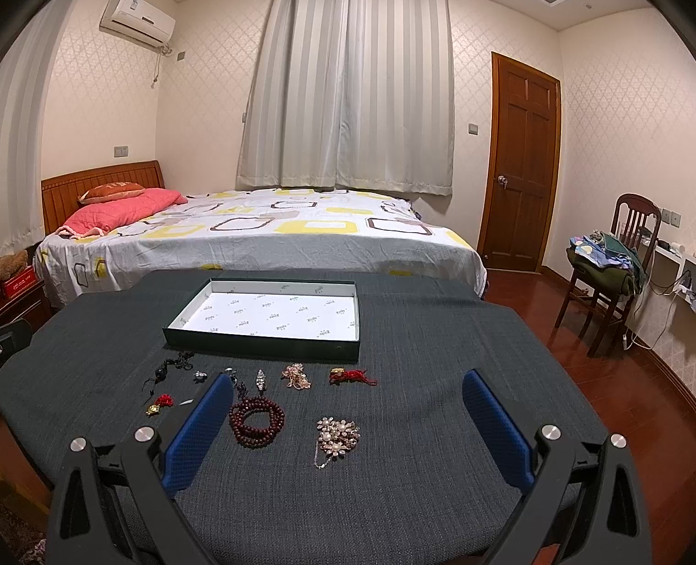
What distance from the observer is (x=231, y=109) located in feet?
6.03

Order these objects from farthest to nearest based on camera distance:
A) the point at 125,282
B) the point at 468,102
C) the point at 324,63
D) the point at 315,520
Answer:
the point at 468,102, the point at 324,63, the point at 125,282, the point at 315,520

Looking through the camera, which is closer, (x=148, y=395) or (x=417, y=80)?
(x=148, y=395)

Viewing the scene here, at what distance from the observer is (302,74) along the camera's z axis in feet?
5.48

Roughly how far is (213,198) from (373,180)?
47.13 inches

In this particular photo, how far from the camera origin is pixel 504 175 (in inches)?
79.62

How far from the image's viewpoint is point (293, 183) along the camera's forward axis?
6.608ft

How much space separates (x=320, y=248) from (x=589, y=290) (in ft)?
7.72

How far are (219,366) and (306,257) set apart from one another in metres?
0.47

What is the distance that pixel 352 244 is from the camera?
789 millimetres

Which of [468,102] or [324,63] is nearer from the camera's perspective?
[324,63]

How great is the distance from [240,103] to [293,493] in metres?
2.46

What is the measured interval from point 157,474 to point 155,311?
0.58 m

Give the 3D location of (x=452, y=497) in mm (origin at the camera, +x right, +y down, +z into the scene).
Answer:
(104, 210, 201)

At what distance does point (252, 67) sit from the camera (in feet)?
5.55

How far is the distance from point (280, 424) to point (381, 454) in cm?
11.8

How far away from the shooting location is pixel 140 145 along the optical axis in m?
1.68

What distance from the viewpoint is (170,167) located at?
1979 millimetres

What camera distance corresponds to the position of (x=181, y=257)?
79.4 cm

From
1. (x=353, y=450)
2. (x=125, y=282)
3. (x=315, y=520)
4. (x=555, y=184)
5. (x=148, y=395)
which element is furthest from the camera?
(x=555, y=184)

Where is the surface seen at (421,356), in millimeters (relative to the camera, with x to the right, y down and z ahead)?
(114, 115, 417)

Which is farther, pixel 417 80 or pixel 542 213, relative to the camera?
pixel 542 213

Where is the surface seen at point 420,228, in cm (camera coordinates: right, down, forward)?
(25.9, -19.6, 97.3)
